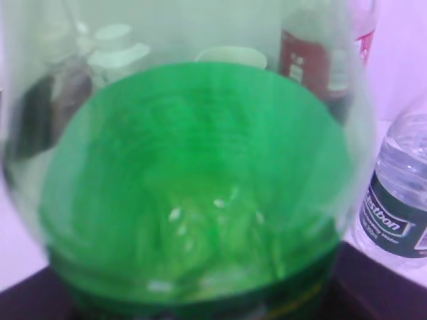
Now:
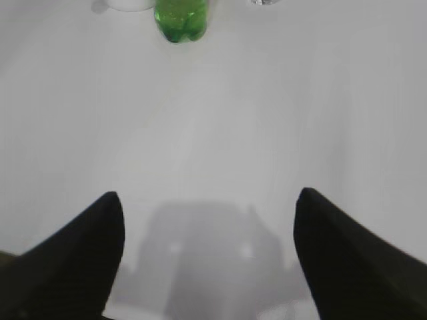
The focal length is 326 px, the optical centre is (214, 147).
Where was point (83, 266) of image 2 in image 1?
on the gripper
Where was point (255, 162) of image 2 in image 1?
out of view
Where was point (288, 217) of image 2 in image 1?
out of view
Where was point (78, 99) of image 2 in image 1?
out of view
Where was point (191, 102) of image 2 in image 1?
out of view
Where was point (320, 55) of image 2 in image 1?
out of view
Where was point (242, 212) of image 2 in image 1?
out of view
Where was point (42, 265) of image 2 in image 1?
on the gripper
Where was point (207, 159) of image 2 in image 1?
out of view
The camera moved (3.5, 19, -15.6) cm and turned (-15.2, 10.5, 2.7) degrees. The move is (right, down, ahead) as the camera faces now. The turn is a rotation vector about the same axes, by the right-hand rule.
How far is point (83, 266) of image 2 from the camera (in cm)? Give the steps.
Same point in image 1: it moves with the camera, so can't triangulate
Depth ≈ 8.7 cm
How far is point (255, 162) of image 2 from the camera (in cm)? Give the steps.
Same point in image 1: out of view, so can't triangulate
Depth ≈ 29.2 cm
